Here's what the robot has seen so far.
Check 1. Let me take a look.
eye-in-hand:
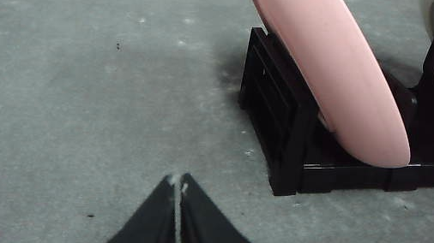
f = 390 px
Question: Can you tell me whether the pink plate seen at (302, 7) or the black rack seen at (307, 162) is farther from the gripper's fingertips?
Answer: the black rack

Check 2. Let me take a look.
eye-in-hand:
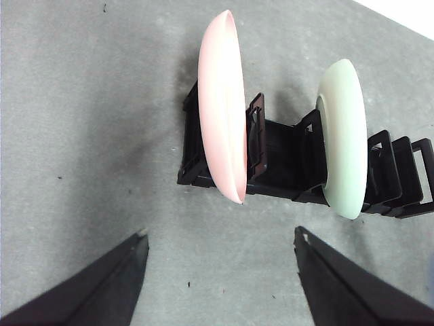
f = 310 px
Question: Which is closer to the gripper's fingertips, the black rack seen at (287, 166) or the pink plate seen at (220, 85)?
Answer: the pink plate

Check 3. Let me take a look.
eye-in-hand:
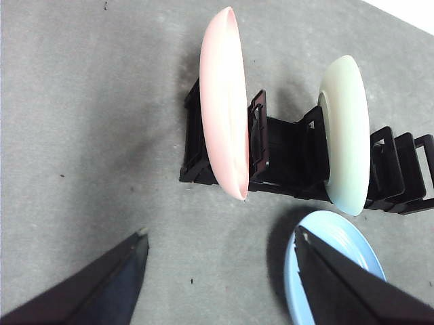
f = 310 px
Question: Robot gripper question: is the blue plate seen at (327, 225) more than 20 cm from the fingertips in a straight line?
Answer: yes

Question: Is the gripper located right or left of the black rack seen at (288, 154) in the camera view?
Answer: left

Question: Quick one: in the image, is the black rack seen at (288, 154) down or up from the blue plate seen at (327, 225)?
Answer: up

